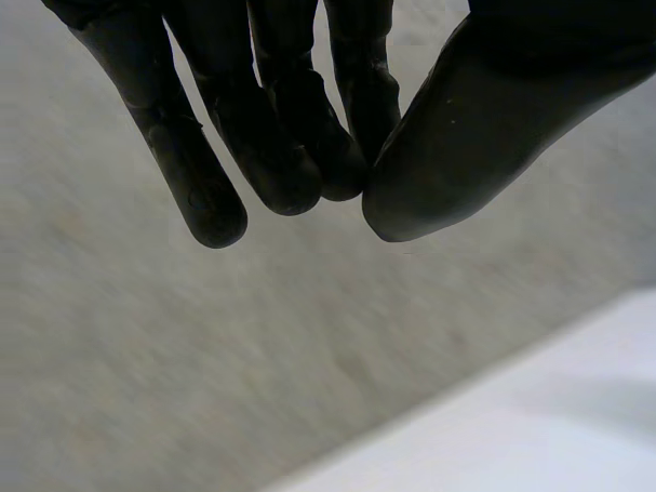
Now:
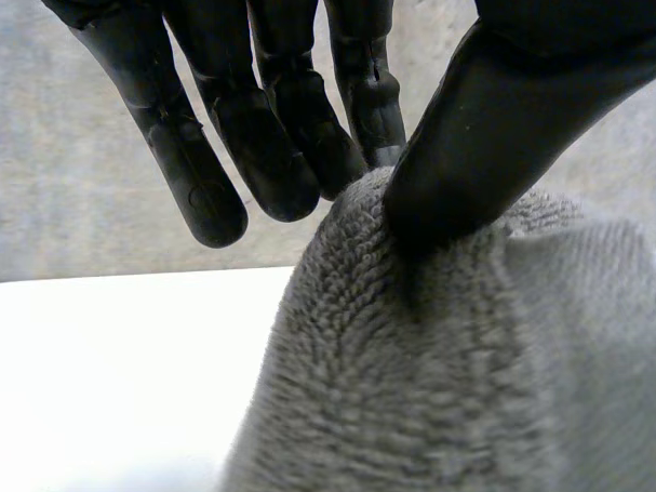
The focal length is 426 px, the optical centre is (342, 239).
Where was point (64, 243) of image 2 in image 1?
out of view
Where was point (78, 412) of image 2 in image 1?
out of view
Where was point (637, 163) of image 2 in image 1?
[582, 218]
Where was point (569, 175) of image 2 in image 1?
[522, 259]
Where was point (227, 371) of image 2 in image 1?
out of view
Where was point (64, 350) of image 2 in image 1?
out of view
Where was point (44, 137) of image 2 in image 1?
out of view
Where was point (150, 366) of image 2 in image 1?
out of view
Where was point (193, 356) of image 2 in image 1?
out of view
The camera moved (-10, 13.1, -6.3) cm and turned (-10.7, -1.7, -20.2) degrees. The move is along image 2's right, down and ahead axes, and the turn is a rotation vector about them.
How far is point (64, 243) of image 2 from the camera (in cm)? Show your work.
Match in image 1: out of view, so can't triangulate
Estimated depth ≈ 55.9 cm
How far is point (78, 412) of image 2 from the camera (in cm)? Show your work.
Match in image 1: out of view, so can't triangulate
Estimated depth ≈ 30.2 cm
